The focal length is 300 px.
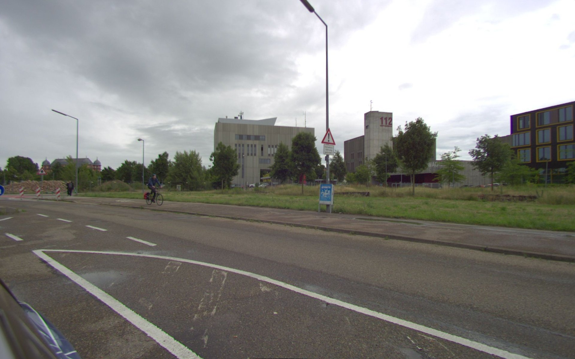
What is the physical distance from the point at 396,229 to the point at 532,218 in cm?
445

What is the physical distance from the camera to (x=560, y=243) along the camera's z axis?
614 cm

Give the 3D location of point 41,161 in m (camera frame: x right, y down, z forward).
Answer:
(-23.32, -1.58, 28.89)

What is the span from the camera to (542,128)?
58532 millimetres

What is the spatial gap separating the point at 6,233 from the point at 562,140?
76.1 m

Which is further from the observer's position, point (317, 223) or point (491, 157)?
point (491, 157)

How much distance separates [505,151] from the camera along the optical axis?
3253 centimetres

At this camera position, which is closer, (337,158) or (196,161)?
(337,158)

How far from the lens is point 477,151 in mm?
33456

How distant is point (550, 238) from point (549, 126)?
6899 centimetres

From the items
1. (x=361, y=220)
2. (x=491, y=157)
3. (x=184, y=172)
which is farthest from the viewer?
(x=184, y=172)

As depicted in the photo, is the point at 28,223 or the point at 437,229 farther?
the point at 28,223

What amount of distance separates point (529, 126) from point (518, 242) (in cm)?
7202

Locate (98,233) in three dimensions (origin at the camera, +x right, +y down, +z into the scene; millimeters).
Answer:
(-5538, 1616, 8952)

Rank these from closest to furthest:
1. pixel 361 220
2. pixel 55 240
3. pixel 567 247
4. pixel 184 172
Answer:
pixel 567 247 < pixel 55 240 < pixel 361 220 < pixel 184 172

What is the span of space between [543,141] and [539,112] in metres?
5.76

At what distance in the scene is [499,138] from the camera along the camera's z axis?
33.0 metres

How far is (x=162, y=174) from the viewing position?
47158 mm

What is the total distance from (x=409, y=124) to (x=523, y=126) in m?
54.5

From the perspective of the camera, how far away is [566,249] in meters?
5.42

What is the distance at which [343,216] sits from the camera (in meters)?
12.1

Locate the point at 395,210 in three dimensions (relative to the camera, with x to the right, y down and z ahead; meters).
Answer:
(5.13, 1.40, 13.63)

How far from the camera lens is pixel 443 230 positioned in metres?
7.88
